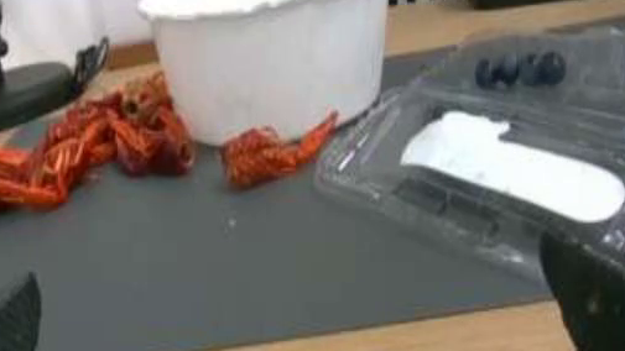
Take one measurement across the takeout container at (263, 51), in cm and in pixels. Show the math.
Physical span ≈ 18.0 cm
Opposite edges: (165, 72), (384, 26)
Span in pixels = √((384 − 165)² + (72 − 26)²) = 224 px
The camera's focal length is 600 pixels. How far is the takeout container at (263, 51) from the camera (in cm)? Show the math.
Distance = focal length × physical span / span in pixels = 600 × 18.0 / 224 = 48.2 cm
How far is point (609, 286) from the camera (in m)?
0.100
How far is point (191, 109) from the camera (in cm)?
49.7
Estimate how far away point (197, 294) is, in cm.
33.0
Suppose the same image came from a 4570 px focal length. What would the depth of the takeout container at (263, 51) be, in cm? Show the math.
Distance = focal length × physical span / span in pixels = 4570 × 18.0 / 224 = 367.2 cm
